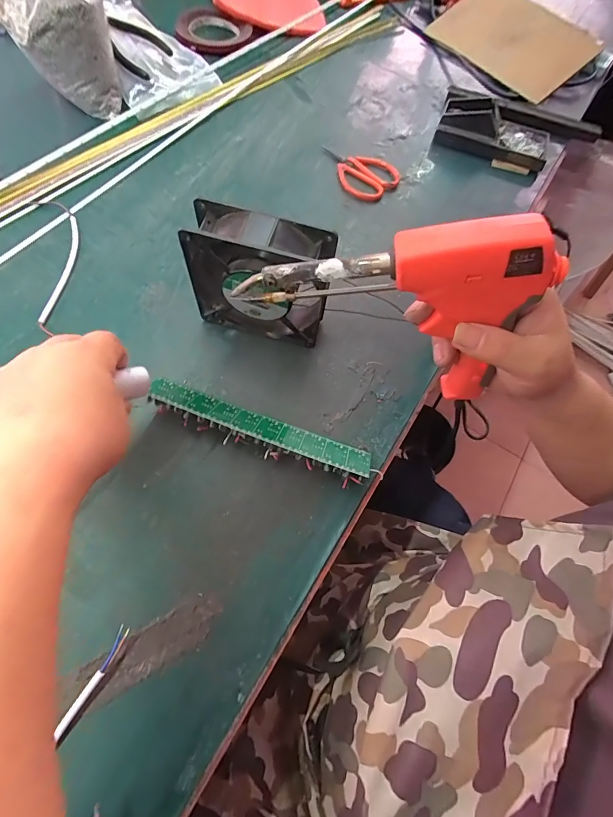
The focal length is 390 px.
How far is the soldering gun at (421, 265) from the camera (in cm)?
26.5
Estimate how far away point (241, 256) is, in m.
0.334
